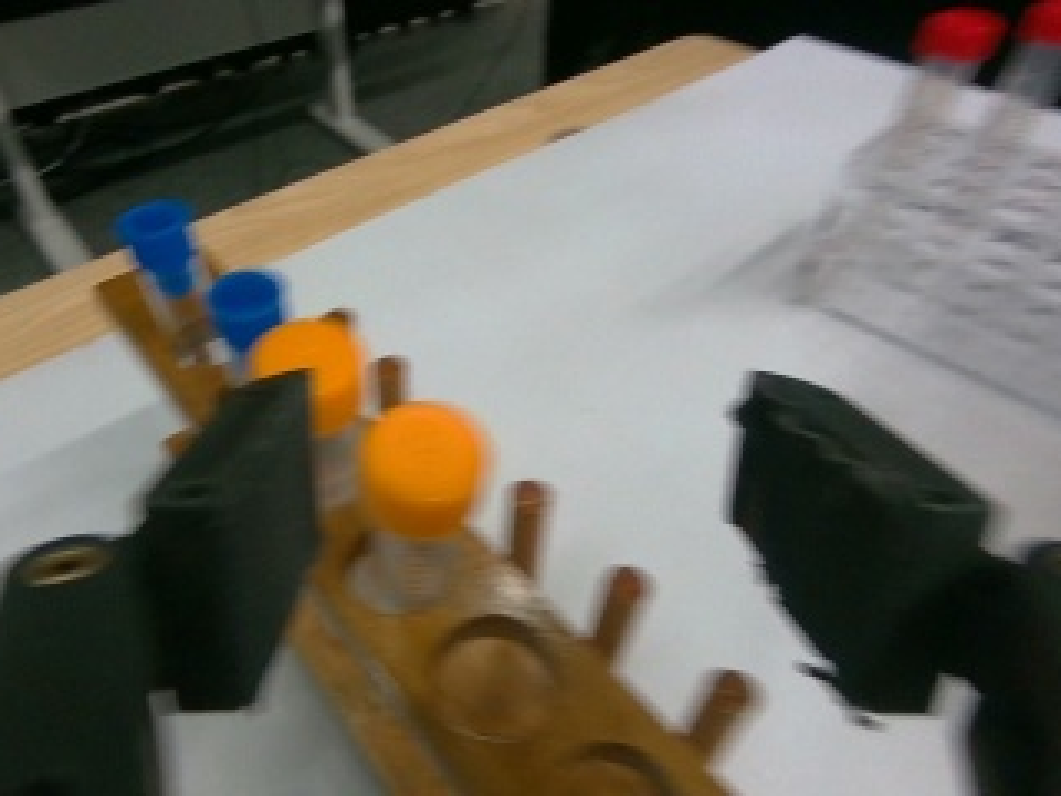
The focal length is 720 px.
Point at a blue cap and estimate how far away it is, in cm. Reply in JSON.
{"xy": [247, 290], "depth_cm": 15.1}
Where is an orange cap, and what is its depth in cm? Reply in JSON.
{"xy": [422, 442], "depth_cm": 11.6}
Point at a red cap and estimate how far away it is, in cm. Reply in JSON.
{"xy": [969, 41], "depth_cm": 25.2}
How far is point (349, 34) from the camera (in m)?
2.22
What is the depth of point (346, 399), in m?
0.13
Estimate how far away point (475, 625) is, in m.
0.14
